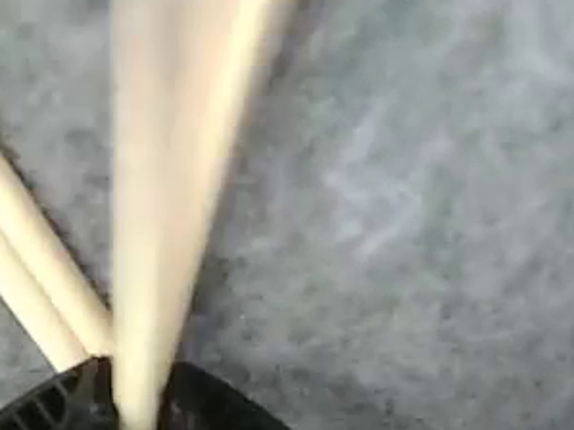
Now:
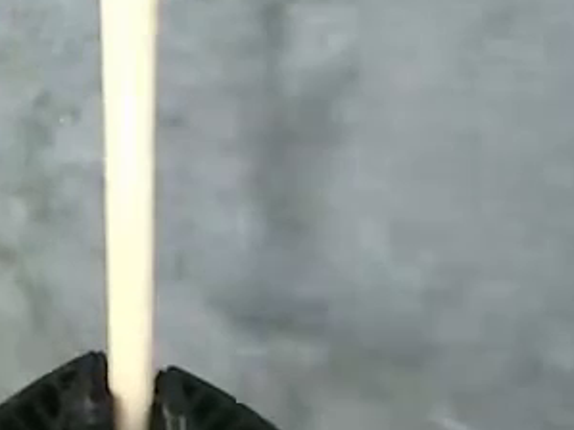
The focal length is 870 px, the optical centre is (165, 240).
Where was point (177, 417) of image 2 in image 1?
on the gripper
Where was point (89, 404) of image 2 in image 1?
on the gripper
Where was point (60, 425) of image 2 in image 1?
on the gripper
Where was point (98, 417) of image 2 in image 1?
on the gripper
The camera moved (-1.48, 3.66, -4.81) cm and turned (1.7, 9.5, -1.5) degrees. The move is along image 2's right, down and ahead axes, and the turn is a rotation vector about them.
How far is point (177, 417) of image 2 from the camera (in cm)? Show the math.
In image 1: it moves with the camera, so can't triangulate
Depth ≈ 11.7 cm
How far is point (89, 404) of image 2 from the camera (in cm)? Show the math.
In image 1: it moves with the camera, so can't triangulate
Depth ≈ 11.8 cm
